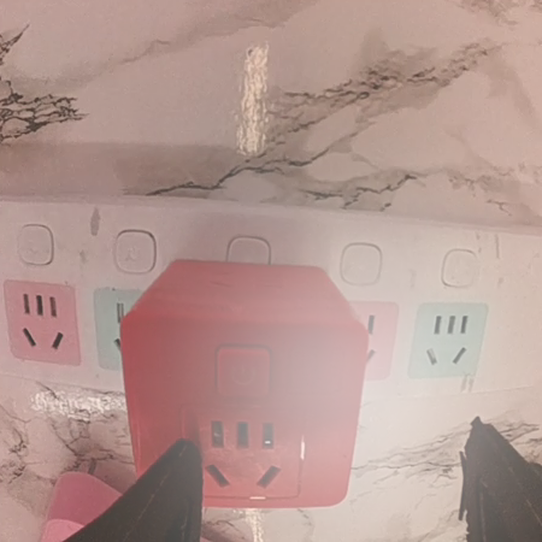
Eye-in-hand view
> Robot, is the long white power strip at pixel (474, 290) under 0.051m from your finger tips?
No.
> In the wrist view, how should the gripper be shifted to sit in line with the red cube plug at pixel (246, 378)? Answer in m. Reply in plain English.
Slide 0.018m left and 0.021m up.
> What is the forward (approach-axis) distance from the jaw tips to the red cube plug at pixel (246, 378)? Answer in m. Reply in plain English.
0.007m forward.
